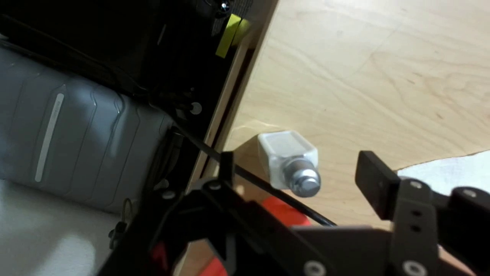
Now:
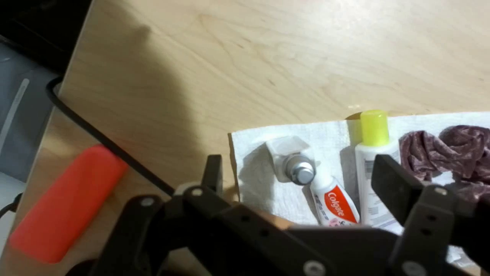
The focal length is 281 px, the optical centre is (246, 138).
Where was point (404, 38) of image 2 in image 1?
out of view
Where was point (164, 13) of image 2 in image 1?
[336, 55]
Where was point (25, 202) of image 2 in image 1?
[187, 263]
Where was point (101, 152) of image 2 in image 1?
[295, 216]
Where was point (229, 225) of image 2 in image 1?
on the gripper
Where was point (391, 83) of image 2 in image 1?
out of view
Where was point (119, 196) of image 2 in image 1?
hidden
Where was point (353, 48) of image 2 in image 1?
out of view
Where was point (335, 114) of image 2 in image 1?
out of view
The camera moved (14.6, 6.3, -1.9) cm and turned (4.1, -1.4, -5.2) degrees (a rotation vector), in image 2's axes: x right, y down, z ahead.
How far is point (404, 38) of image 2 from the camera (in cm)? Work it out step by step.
Same point in image 1: out of view, so can't triangulate
Depth by eye: about 25.2 cm
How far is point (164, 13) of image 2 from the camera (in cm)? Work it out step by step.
Same point in image 1: (336, 55)
Lens distortion: small
Without the rotation = (336, 55) rotated by (-4.1, 1.4, 5.2) degrees = (348, 84)
Disparity in x = 348 - 164 = 184 px
Pixels from centre = 348 - 246 = 102 px
Depth = (focal length * move right - pixels from centre * move ahead) / disparity = (281 * 14.6 - 102 * (-1.9)) / 184 = (4102.6 - (-193.8)) / 184 = 4296.4 / 184 = 23.3 cm
